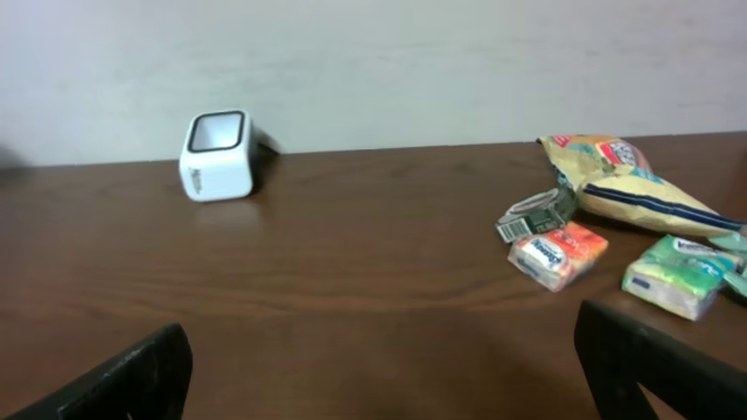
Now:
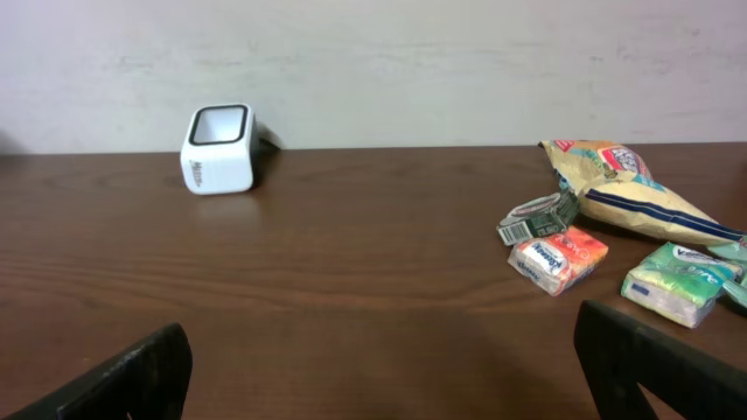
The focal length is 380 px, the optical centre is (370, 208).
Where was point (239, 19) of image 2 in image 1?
[234, 25]
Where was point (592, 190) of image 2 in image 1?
[590, 185]
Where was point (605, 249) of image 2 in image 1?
[604, 243]
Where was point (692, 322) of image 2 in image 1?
[694, 315]
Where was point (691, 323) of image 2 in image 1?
[693, 316]
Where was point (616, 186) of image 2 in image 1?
[614, 180]
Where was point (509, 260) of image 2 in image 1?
[509, 258]
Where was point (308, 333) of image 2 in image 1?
[310, 336]
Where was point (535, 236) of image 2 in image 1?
[534, 232]
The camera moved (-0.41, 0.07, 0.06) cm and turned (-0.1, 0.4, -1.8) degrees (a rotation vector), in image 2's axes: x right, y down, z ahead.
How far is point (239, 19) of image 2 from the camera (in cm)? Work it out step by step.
Same point in image 1: (234, 25)
Lens distortion: small
With the camera's turn undone = (234, 25) rotated by (0.1, -0.4, 1.8) degrees = (237, 19)
Shift in x = 237 - 239 = -2 px, too small to triangulate
Depth by eye: about 52.9 cm
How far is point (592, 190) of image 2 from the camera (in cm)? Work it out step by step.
Same point in image 1: (590, 185)
Lens distortion: small
With the camera's turn undone = (590, 185) rotated by (0.1, -0.4, 1.8) degrees = (587, 191)
Shift in x = 587 - 592 = -5 px, too small to triangulate
Depth by eye: about 34.8 cm
